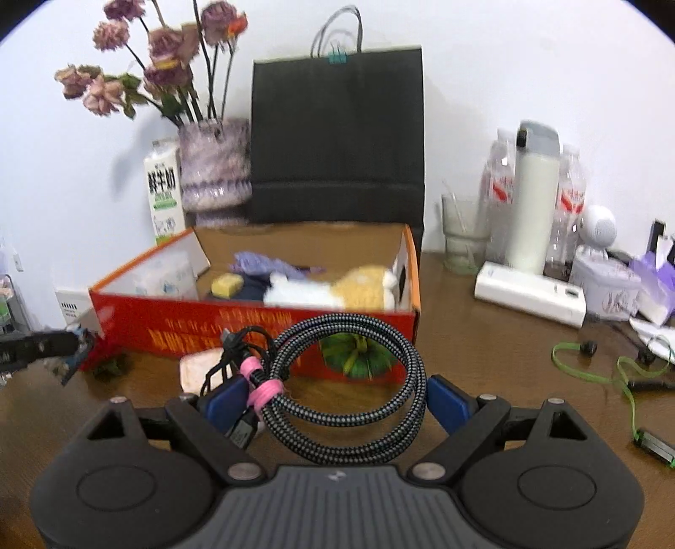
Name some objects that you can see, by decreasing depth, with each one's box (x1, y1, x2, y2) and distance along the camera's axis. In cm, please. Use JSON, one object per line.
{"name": "clear plastic water bottle", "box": [547, 144, 586, 265], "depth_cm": 44.7}
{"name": "purple flower vase", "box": [179, 118, 251, 227], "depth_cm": 44.1}
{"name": "clear plastic water bottle", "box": [481, 129, 516, 263], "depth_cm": 42.4}
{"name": "glass cup", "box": [441, 193, 490, 274], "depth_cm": 41.0}
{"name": "black paper bag", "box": [250, 48, 424, 250], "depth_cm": 39.4}
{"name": "white power bank", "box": [474, 262, 586, 328], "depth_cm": 32.0}
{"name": "white thermos bottle", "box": [505, 121, 560, 274], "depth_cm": 31.4}
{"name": "orange and white plush toy", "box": [263, 266, 397, 311], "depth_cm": 26.8}
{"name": "red cardboard box", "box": [89, 223, 420, 379], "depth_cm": 25.1}

